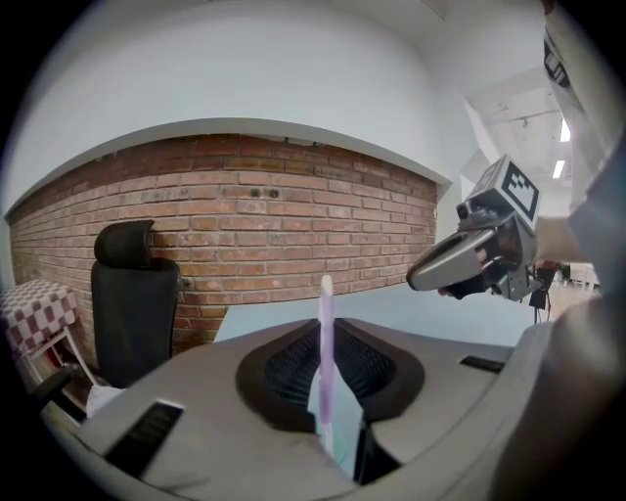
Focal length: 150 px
- Answer this for the image: the surface at x=419, y=133 closer to the camera than the surface at x=446, y=181? Return JSON.
- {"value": true}
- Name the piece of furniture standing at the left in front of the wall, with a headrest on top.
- A black office chair
- What depth does the camera see the surface at x=333, y=212 at? Use centimeters. Roughly is fine. Return JSON.
- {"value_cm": 61}
- how far away is the point at pixel x=326, y=322 from the camera in this shot
Use centimeters. Roughly is fine. Return JSON.
- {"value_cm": 10}
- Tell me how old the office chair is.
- The photo doesn't show how old the chair is, so I can't tell.
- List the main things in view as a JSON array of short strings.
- ["black office chair", "brick wall", "light blue tabletop", "thin purple object", "gripper with a black-and-white marker", "red-and-white checkered cloth"]
